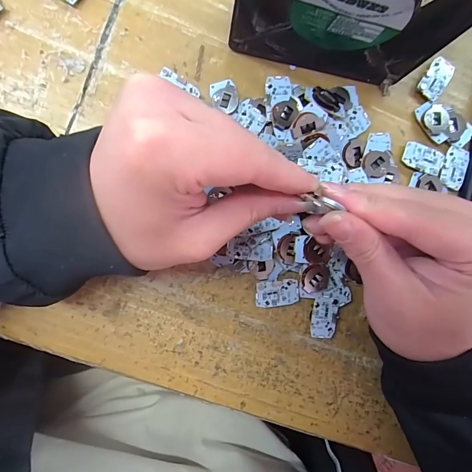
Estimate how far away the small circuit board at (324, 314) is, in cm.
22.7
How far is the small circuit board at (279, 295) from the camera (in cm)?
22.3
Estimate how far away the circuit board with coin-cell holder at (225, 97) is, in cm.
22.0
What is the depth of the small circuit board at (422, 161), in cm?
23.4
